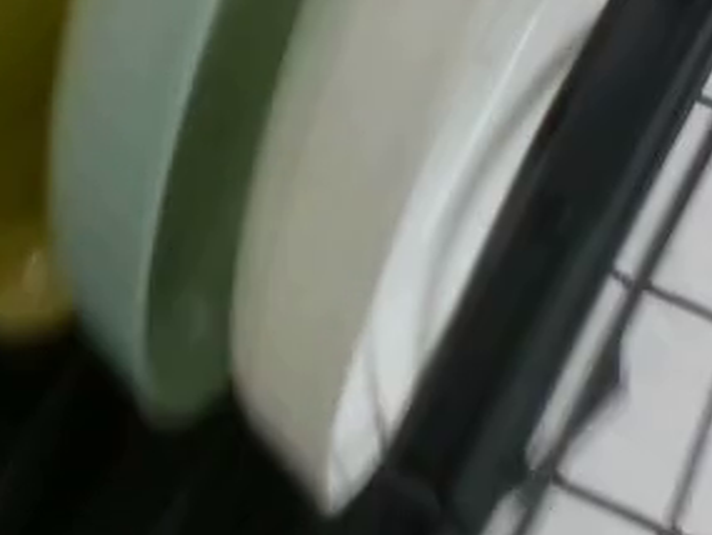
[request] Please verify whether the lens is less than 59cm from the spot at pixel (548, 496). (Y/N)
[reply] Y
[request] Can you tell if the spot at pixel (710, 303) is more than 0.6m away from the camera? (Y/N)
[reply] N
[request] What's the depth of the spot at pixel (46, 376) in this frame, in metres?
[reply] Roughly 0.303m.
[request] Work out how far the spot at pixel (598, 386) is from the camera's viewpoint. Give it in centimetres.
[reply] Depth: 33.7cm.
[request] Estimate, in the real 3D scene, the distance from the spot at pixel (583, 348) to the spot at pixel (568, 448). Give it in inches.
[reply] Roughly 0.9in in a straight line.
